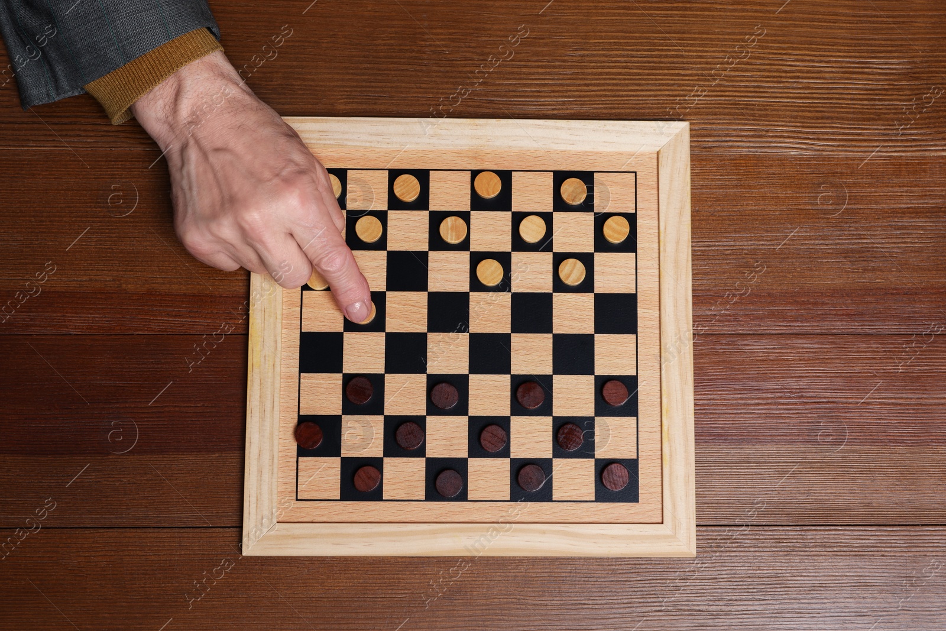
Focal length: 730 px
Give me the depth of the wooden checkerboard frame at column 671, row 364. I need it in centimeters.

49.0

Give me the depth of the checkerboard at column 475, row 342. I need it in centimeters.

49.1

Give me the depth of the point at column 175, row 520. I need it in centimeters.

48.7

